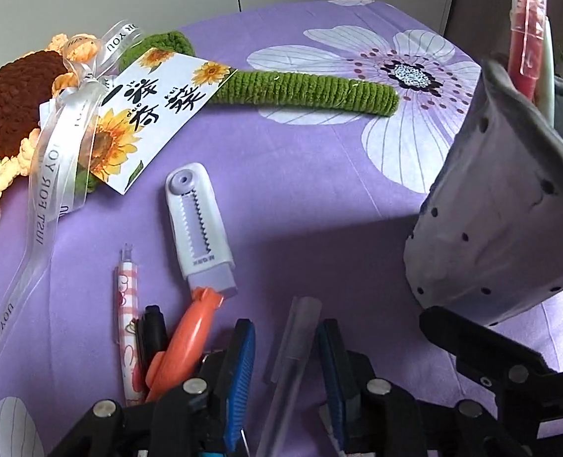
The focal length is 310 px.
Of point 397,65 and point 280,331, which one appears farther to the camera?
point 397,65

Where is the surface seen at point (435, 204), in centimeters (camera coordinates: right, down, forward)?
(5.7, -1.0, 10.4)

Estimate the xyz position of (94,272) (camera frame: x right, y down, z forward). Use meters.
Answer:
(-0.107, 0.023, 0.149)

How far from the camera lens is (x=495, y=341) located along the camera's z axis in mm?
80

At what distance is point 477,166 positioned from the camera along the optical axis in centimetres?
7.2

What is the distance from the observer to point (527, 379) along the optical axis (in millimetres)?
62

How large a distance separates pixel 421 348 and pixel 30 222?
238mm

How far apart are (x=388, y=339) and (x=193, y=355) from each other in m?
0.083

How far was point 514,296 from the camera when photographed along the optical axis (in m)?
0.077

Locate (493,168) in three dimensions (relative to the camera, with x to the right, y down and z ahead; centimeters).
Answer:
(5.5, -1.7, 6.5)

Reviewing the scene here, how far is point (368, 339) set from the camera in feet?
0.405

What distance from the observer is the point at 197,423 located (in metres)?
0.062

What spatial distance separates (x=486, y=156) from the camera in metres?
0.067

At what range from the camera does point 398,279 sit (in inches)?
5.39

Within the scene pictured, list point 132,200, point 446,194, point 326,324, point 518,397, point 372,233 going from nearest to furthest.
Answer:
point 518,397 → point 446,194 → point 326,324 → point 372,233 → point 132,200

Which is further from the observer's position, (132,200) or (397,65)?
(397,65)

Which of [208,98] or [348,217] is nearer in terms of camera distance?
[348,217]

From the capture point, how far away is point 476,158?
7.2 centimetres

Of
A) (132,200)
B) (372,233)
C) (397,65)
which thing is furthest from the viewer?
(397,65)

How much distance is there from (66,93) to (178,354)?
20.3 centimetres

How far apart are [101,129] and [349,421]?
20.9cm

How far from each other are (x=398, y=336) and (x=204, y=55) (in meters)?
0.290

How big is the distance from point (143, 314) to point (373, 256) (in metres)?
0.117
